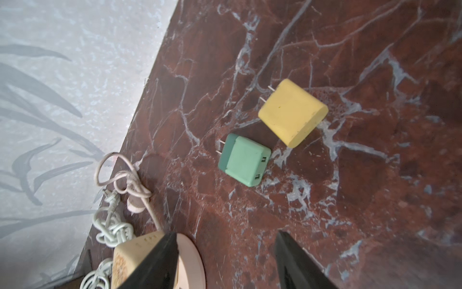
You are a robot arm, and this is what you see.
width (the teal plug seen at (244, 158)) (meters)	0.049
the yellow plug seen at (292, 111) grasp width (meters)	0.047
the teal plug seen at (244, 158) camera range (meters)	0.165
